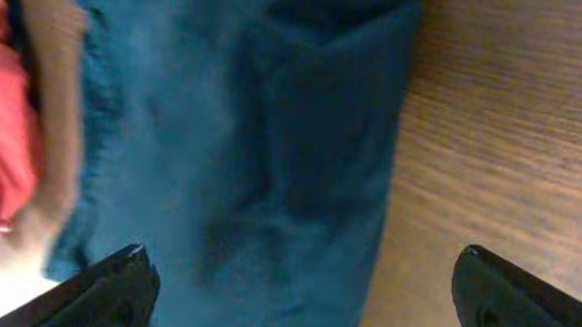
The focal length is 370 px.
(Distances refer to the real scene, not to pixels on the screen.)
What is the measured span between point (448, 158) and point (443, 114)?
0.064 ft

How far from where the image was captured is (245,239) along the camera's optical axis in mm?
217

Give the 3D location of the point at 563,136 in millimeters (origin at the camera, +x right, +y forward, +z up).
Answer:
(102, 134, 10)

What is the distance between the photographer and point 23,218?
1.511 feet

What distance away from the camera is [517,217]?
0.471ft

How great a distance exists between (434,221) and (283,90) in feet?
0.317

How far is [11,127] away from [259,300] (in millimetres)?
340

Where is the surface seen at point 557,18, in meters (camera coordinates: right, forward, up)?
(0.100, 0.134, 0.054)

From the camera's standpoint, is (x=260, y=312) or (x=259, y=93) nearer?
(x=259, y=93)

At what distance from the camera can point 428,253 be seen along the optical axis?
16.5 centimetres

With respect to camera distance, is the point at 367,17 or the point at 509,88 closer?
the point at 509,88

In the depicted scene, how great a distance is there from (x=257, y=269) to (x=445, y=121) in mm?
130

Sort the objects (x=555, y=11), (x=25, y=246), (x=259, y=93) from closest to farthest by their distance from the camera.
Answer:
(x=555, y=11) < (x=259, y=93) < (x=25, y=246)

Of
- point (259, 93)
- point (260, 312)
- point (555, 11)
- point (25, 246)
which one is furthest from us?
point (25, 246)

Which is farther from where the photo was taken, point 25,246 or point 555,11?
point 25,246

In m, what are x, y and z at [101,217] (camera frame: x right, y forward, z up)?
(-0.160, 0.317, -0.045)

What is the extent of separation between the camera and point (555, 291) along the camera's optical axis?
0.067 m

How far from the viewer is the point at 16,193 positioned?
39.3 cm

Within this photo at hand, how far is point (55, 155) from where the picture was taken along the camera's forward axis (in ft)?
1.313

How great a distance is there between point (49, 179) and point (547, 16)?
46.1 cm

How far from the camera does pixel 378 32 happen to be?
16.6 centimetres

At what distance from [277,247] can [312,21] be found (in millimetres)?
120

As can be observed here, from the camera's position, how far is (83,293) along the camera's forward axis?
6.9 cm
